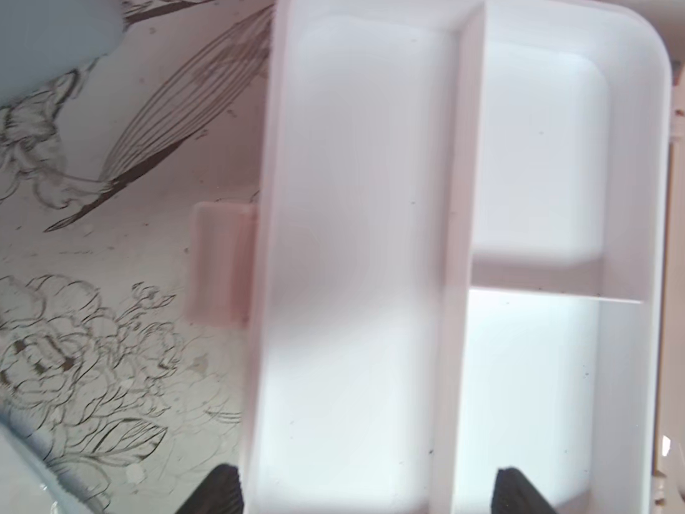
[request] Looking at this photo, what's the depth of point [0, 89] (cm)? Just the number.
[reply] 24.8
[request] From where this photo was taken, how far away is point [160, 393] (cm)? Just the number.
[reply] 26.9
[request] depth of point [503, 160]
Answer in cm. Just the number.
[reply] 16.7
[request] Please determine whether point [84, 440] is closer to the camera than point [501, 441]. True or false?
[reply] False
[request] Report the depth value at point [108, 503]. Answer in cm. Just the number.
[reply] 26.5
[request] need distance point [503, 160] to point [84, 440]
Answer in cm. Just the number.
[reply] 27.9
